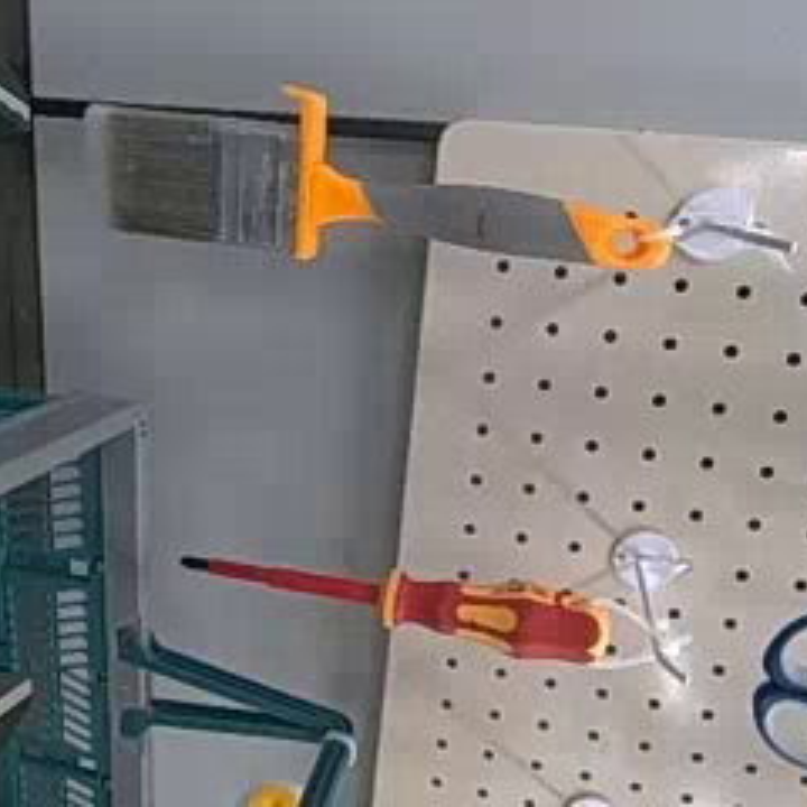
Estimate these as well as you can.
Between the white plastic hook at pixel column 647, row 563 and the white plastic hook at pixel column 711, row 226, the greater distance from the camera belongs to the white plastic hook at pixel column 647, row 563.
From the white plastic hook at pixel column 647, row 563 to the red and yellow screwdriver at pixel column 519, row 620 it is 0.11 meters.
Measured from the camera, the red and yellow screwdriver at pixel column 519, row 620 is 0.31 meters away.
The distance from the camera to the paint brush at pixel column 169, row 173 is 0.30 meters.
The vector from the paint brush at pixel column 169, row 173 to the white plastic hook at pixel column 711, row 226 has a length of 0.23 meters.
